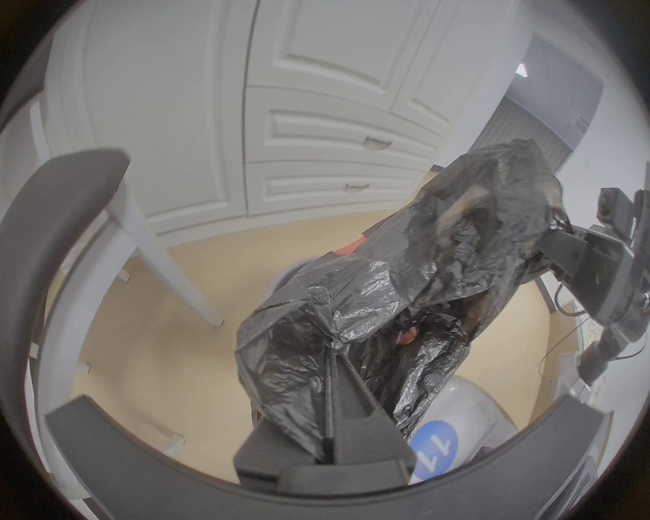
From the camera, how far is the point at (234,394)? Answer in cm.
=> ~32.6 cm
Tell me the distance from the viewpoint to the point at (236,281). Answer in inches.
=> ~19.2 in
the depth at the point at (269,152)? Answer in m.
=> ~0.390 m
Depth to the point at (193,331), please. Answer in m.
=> ~0.375 m
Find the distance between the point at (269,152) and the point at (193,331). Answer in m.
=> ~0.505 m
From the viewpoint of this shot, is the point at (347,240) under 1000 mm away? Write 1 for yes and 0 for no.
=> 1
